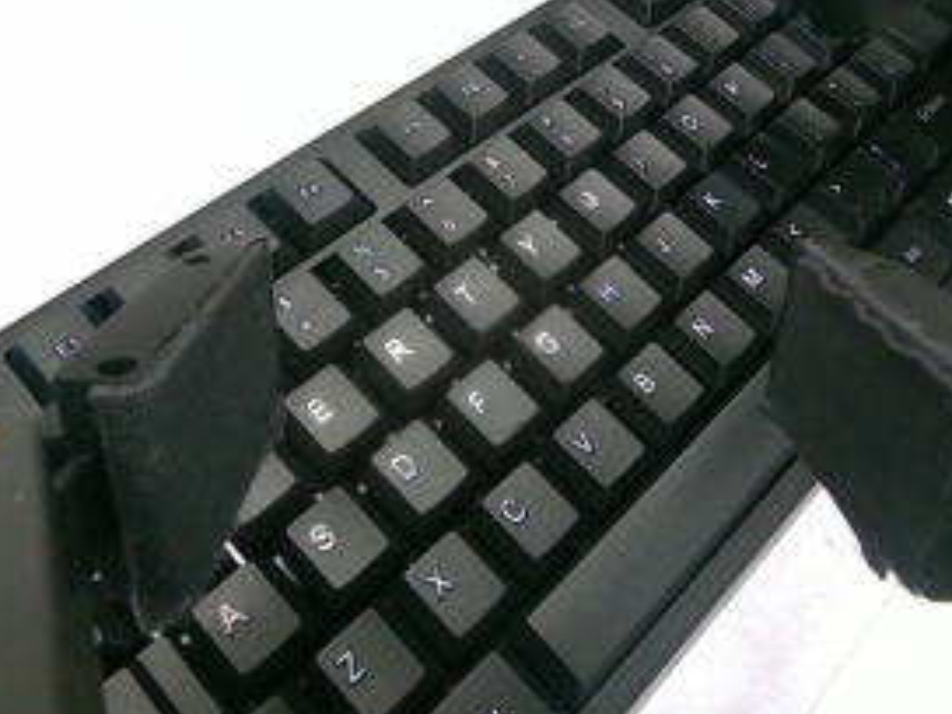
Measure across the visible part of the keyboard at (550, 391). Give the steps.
True size ≈ 13.1 cm
Endpoints: (377, 105), (693, 626)
Size in the image = √((693 − 377)² + (626 − 105)²) = 609 px
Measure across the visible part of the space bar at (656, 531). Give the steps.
True size ≈ 1.5 cm
Endpoints: (633, 509), (694, 567)
Size in the image = √((694 − 633)² + (567 − 509)²) = 84 px
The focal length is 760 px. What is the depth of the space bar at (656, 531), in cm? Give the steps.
Distance from the camera = focal length × true size / size in the image = 760 × 1.5 / 84 = 13.6 cm
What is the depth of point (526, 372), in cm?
15.1
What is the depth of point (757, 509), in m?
0.147
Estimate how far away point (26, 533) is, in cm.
6.2
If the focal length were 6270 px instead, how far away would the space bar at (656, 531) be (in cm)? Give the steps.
Distance from the camera = focal length × true size / size in the image = 6270 × 1.5 / 84 = 112.0 cm
